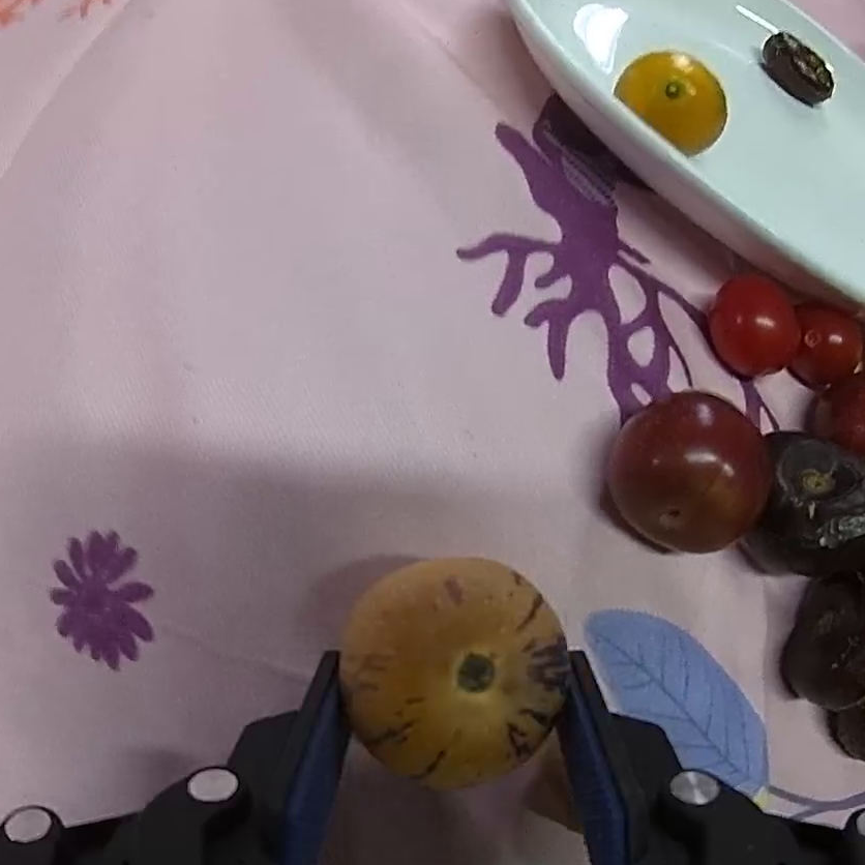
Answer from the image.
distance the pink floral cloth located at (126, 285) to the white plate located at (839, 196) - 28.9 cm
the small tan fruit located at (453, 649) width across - 3.9 cm
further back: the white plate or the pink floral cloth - The white plate
